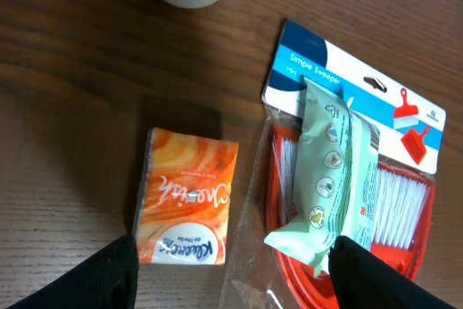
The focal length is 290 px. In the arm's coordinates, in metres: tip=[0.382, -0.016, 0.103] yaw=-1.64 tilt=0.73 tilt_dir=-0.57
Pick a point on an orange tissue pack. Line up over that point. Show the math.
Orange tissue pack: pixel (185, 197)
Where the gripper would land: (181, 229)
Gap right in the picture ≈ 0.001 m
Gap up in the picture ≈ 0.018 m
Picture right, in the arm's axes = (cos(yaw), sin(yaw)) = (cos(-1.64), sin(-1.64)) = (-0.069, -0.998)
Picture up, in the arm's axes = (-sin(yaw), cos(yaw)) = (0.998, -0.069)
Move = gap right * picture right + gap up * picture up = 0.001 * (-0.069, -0.998) + 0.018 * (0.998, -0.069) = (0.018, -0.002) m
Target = tip + move = (0.382, -0.016) + (0.018, -0.002) = (0.400, -0.018) m
Distance to move = sqrt(0.018^2 + (-0.002)^2) = 0.018 m
Lined up to begin with (within 0.02 m)? 0.018 < 0.02, so yes
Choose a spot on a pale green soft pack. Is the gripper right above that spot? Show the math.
Pale green soft pack: pixel (330, 180)
Where the gripper would land: (181, 229)
Gap right in the picture ≈ 0.088 m
Gap up in the picture ≈ 0.029 m
Picture right, in the arm's axes = (cos(yaw), sin(yaw)) = (cos(-1.64), sin(-1.64)) = (-0.069, -0.998)
Picture up, in the arm's axes = (-sin(yaw), cos(yaw)) = (0.998, -0.069)
Move = gap right * picture right + gap up * picture up = 0.088 * (-0.069, -0.998) + 0.029 * (0.998, -0.069) = (0.023, -0.090) m
Target = tip + move = (0.382, -0.016) + (0.023, -0.090) = (0.405, -0.106) m
Distance to move = sqrt(0.023^2 + (-0.090)^2) = 0.093 m
Lined up (within 0.02 m)? 0.093 >= 0.02, so no
